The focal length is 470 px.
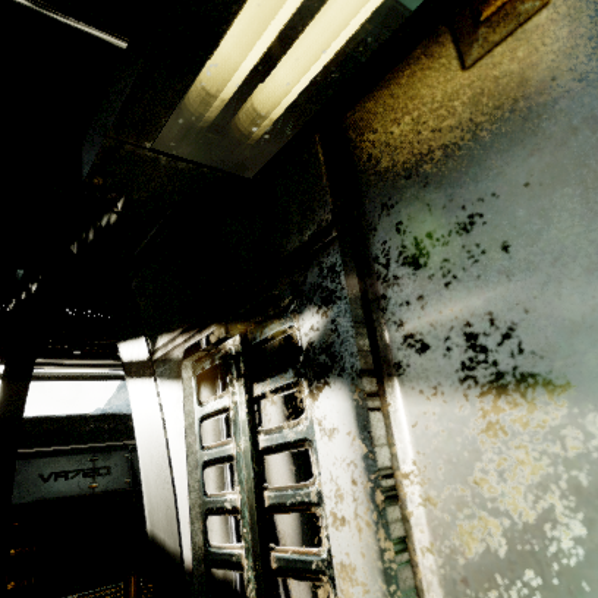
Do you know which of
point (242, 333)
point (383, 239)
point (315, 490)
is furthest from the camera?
point (242, 333)

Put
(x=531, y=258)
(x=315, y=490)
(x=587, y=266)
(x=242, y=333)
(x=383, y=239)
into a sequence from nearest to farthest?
(x=587, y=266)
(x=531, y=258)
(x=383, y=239)
(x=315, y=490)
(x=242, y=333)

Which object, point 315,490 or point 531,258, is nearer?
point 531,258

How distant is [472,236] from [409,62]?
1.19ft

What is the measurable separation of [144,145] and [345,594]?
0.92 metres

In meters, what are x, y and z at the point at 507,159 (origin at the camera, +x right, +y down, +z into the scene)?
(0.30, -0.20, 0.67)

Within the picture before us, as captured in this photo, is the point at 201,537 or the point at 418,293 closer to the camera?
the point at 418,293

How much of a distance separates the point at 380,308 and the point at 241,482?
603mm

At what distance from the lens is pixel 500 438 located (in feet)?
2.07

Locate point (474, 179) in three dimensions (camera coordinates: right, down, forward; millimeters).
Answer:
(267, -180, 710)

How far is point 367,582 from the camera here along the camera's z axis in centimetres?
75

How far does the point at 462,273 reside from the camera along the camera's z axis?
0.71 metres

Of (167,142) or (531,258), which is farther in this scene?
(167,142)

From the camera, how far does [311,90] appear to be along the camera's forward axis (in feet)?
3.16

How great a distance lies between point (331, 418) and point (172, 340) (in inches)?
30.8

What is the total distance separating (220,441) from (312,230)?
63 centimetres

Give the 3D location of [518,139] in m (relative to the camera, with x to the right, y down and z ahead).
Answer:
(0.31, -0.22, 0.66)

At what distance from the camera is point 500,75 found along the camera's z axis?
694mm

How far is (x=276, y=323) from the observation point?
1091 millimetres

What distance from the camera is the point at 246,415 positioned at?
1.15m

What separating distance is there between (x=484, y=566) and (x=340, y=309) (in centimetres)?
46

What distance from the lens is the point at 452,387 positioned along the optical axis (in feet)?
2.29

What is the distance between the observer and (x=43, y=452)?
6692 mm
